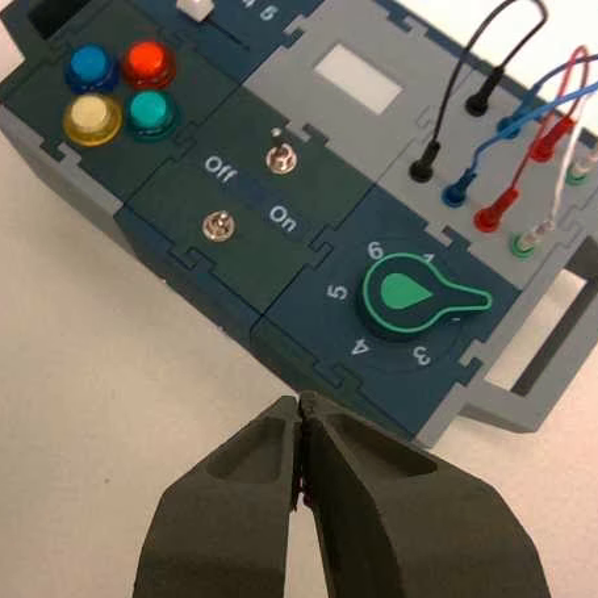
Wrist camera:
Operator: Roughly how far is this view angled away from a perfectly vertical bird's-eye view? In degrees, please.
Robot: 16°.
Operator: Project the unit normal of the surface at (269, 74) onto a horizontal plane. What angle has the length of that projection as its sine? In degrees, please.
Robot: 1°.
